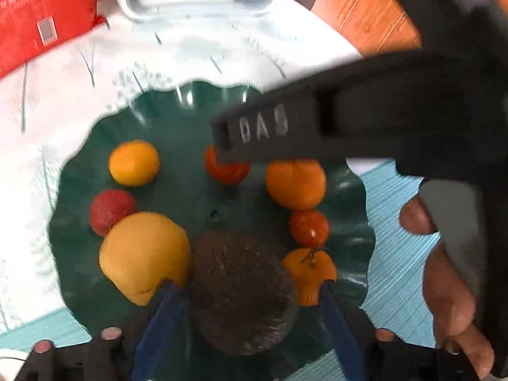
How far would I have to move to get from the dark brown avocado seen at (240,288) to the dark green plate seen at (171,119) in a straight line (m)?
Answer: 0.151 m
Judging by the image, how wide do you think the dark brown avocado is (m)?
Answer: 0.053 m
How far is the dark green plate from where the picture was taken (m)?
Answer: 0.194 m, roughly.
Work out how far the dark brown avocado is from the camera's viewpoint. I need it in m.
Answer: Roughly 0.117 m.
